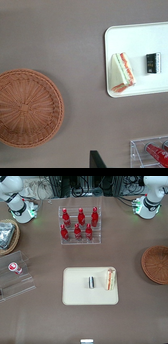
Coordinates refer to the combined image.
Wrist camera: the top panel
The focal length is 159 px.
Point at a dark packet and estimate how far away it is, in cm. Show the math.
Location: (153, 63)
Opposite edges: (153, 53), (154, 73)
Span in the image = sqrt((154 - 153)**2 + (73 - 53)**2) = 20 px
True span ~ 7.1 cm
Depth = focal length * true span / span in the image = 159 * 7.1 / 20 = 56.4 cm
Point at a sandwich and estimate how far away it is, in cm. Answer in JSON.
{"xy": [124, 72], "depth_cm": 53.9}
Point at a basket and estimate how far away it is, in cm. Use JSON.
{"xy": [22, 108], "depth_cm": 60.7}
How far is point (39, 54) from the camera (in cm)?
58.8
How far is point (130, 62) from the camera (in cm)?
61.8
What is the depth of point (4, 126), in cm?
61.5
